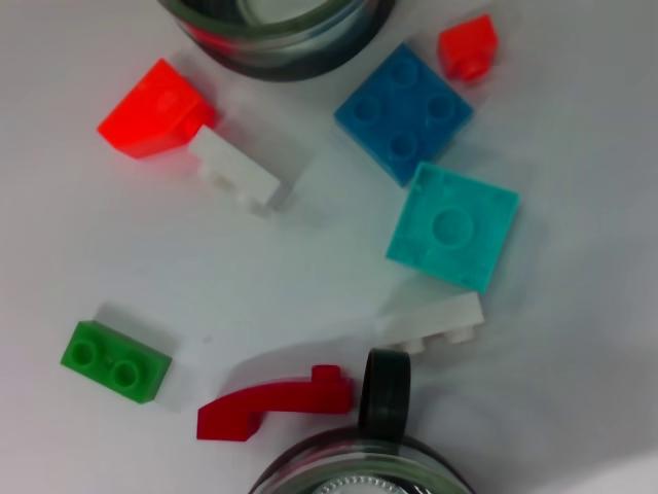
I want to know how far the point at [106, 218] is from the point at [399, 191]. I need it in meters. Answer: 0.101 meters
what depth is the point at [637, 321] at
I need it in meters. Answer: 0.192 meters
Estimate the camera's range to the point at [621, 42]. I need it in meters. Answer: 0.196 meters
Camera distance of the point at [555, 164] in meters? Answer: 0.197 meters
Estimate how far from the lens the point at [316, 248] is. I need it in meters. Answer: 0.206 meters
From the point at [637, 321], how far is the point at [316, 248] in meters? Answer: 0.102 meters
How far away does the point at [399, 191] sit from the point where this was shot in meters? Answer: 0.203 meters
